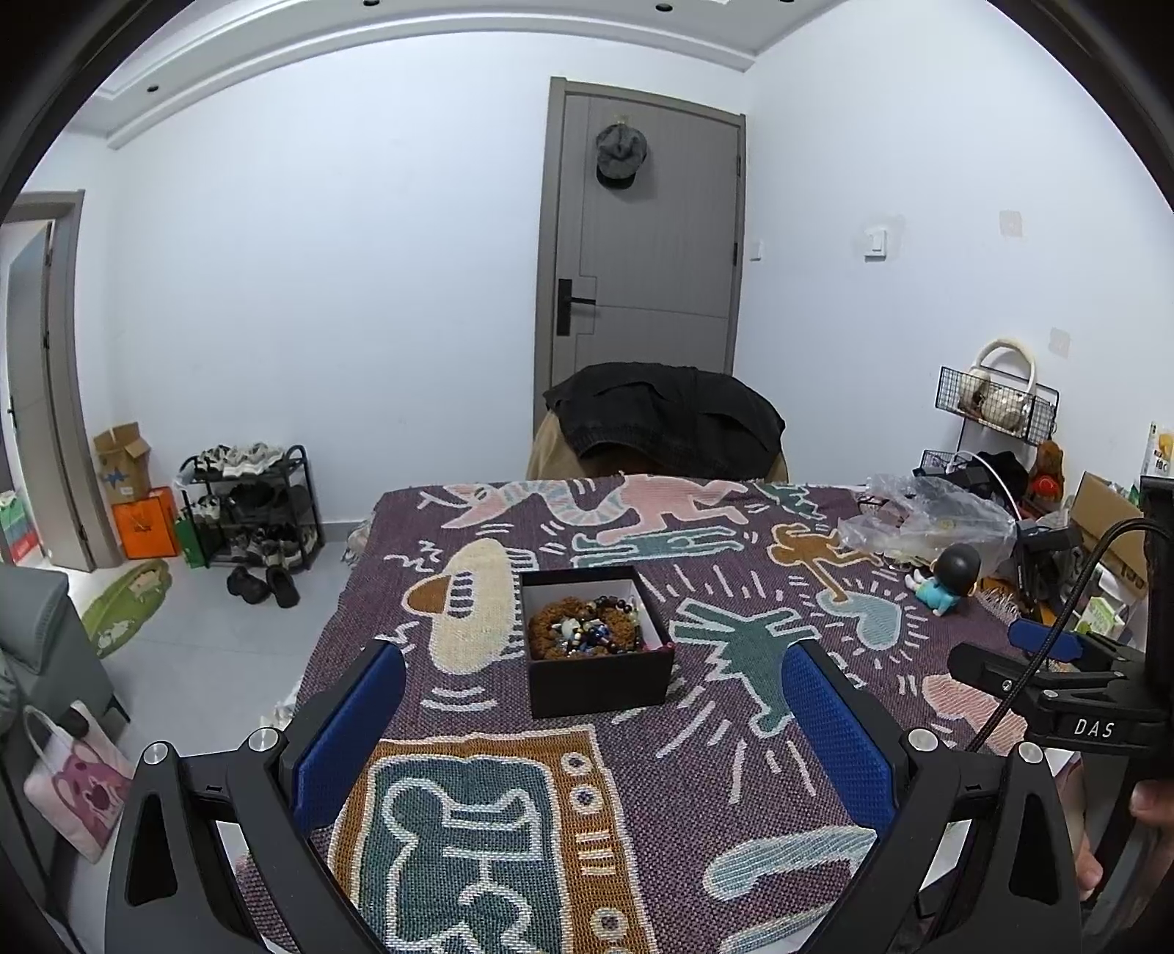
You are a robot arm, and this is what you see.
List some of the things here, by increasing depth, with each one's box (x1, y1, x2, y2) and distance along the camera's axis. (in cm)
1. black open box: [520, 567, 675, 718], 29.4 cm
2. small figurine: [905, 544, 981, 617], 38.7 cm
3. clear plastic bag: [838, 475, 1016, 575], 47.6 cm
4. black wire basket: [919, 449, 966, 474], 77.3 cm
5. black jacket: [544, 363, 784, 479], 85.7 cm
6. gray cap: [596, 123, 647, 189], 129.2 cm
7. black shoe rack: [177, 445, 324, 572], 158.1 cm

